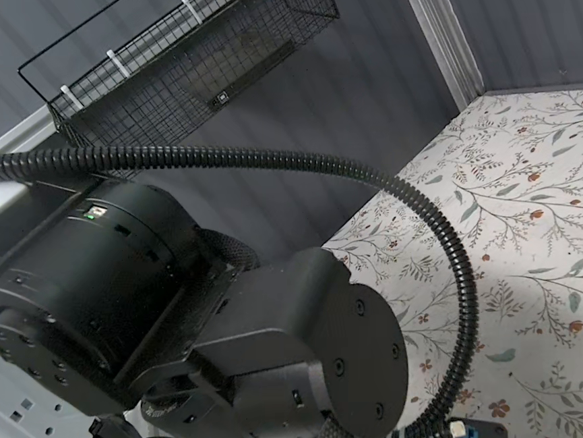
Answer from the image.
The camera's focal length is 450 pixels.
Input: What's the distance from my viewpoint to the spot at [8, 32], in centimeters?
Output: Roughly 65.7 centimeters from the viewpoint.
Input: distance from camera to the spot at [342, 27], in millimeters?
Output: Somewhere near 794 millimeters.
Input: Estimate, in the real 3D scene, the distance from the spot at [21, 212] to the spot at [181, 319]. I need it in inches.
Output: That's roughly 3.1 inches.
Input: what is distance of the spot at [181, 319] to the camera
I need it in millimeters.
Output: 200 millimeters, roughly.
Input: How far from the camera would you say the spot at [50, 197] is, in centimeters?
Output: It's 22.1 centimeters away.
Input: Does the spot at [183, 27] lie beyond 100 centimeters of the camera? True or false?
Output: False
